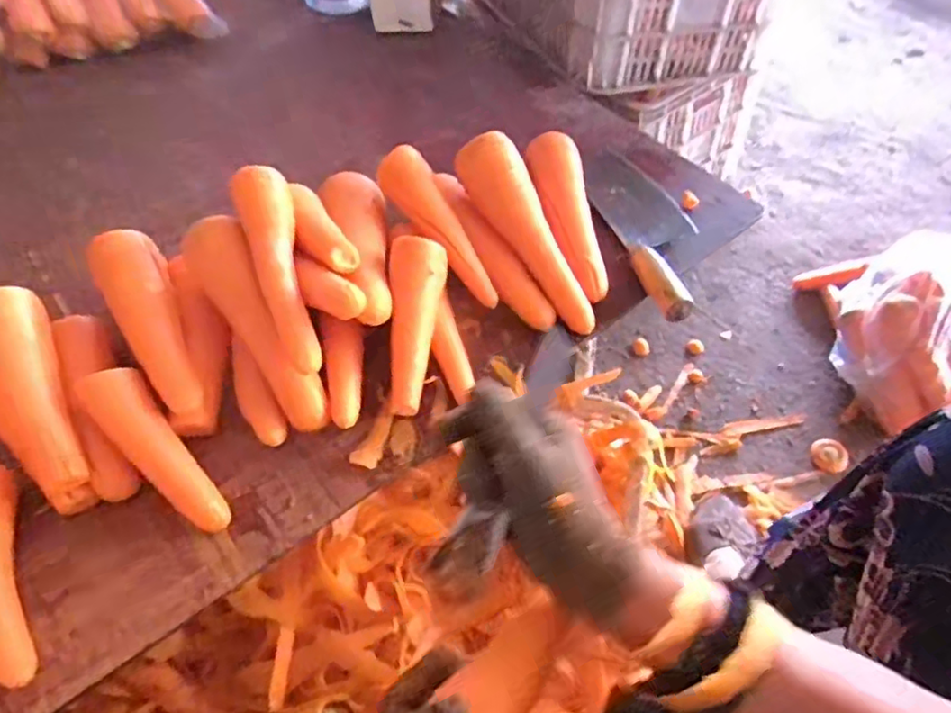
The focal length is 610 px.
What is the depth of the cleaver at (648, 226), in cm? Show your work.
Opposite edges: (592, 153), (691, 312)
True size ≈ 19.7 cm
Size in the image = sqrt((691 - 592)^2 + (312 - 153)^2) = 187 px
Depth = focal length * true size / size in the image = 610 * 19.7 / 187 = 64.3 cm
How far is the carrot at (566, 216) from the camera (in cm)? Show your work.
Opposite edges: (543, 132), (603, 298)
True size ≈ 18.1 cm
Size in the image = sqrt((603 - 543)^2 + (298 - 132)^2) = 177 px
Depth = focal length * true size / size in the image = 610 * 18.1 / 177 = 62.4 cm
